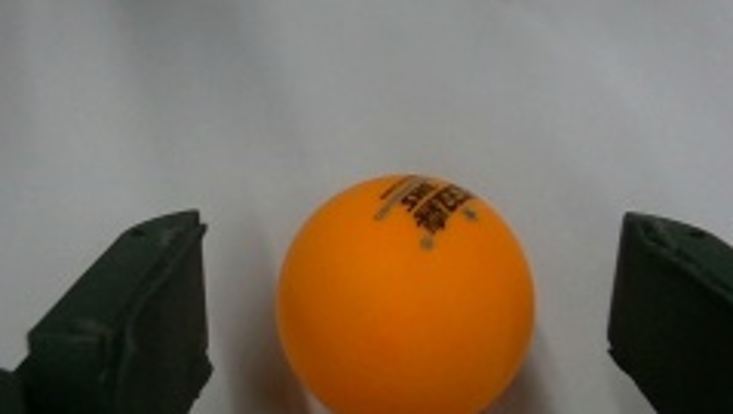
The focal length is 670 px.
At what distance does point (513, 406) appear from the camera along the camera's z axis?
0.393 ft

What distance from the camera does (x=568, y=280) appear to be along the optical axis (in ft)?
0.43

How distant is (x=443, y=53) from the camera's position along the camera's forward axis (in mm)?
156

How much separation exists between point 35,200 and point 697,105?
145mm

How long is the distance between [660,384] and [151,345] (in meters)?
0.06

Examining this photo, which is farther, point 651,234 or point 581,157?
point 581,157

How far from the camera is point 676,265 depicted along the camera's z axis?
0.267 feet

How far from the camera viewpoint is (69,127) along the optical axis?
0.459ft

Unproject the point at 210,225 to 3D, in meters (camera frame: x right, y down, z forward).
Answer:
(-0.031, 0.004, 0.132)

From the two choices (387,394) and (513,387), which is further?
(513,387)

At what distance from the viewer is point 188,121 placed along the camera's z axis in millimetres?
142

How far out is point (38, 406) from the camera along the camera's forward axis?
0.06 metres

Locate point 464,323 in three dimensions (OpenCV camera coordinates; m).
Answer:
(0.013, 0.016, 0.089)

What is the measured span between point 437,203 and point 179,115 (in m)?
0.07

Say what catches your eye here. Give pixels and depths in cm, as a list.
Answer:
- orange ball (406, 305): 8.8 cm

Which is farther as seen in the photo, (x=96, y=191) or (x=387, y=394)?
(x=96, y=191)

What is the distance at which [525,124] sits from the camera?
14.8 cm

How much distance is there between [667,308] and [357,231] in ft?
0.14
